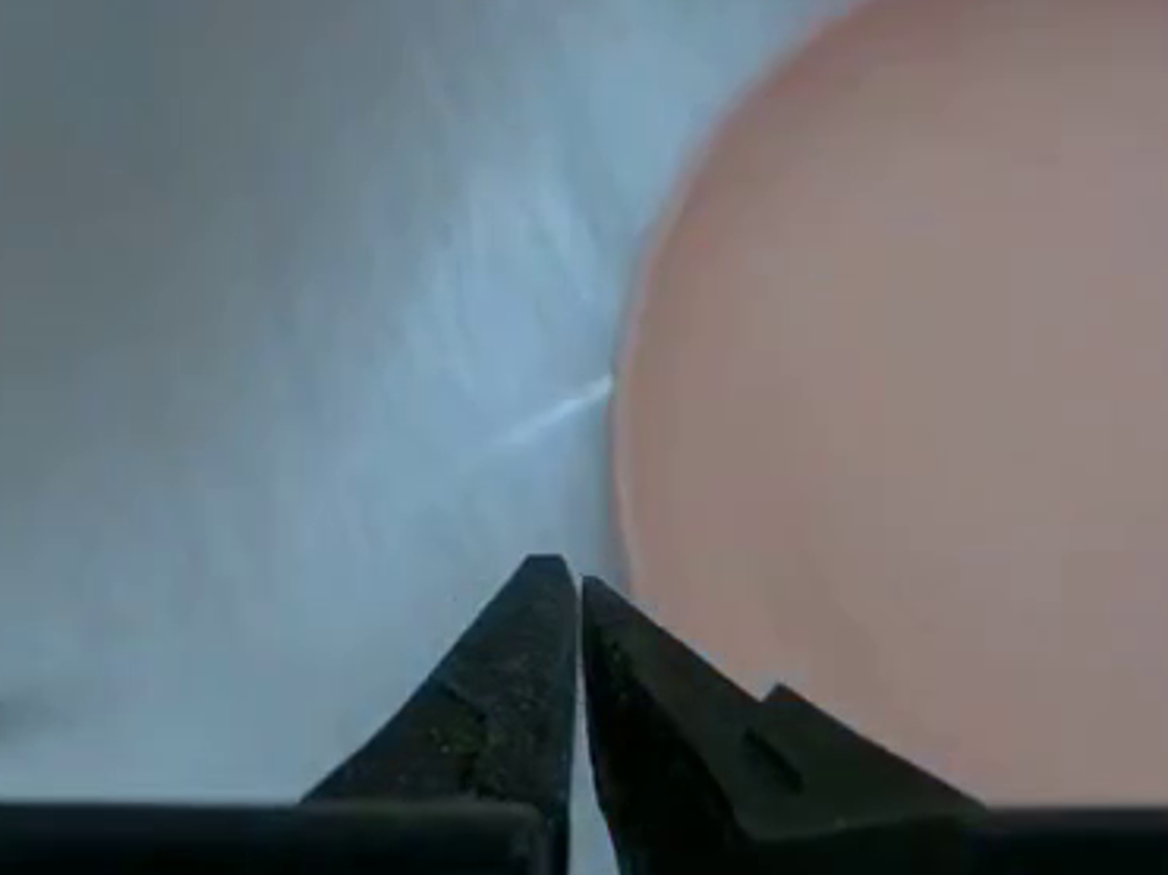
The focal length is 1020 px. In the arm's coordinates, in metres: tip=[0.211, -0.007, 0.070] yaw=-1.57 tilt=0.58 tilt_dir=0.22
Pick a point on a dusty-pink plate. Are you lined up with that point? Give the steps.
Dusty-pink plate: pixel (1040, 426)
Going straight down, the gripper lands at: (580, 605)
Offset right in the image ≈ 0.083 m
Offset up in the image ≈ 0.031 m
Image right, in the arm's axes = (cos(yaw), sin(yaw)) = (cos(-1.57), sin(-1.57)) = (0.001, -1.000)
Image up, in the arm's axes = (-sin(yaw), cos(yaw)) = (1.000, 0.001)
Move = offset right × image right + offset up × image up = 0.083 × (0.001, -1.000) + 0.031 × (1.000, 0.001) = (0.031, -0.083) m
Goal = tip + move = (0.211, -0.007) + (0.031, -0.083) = (0.242, -0.090) m
Distance to move = √(0.031² + (-0.083)²) = 0.089 m
Lined up (within 0.02 m)? 0.089 ≥ 0.02, so no
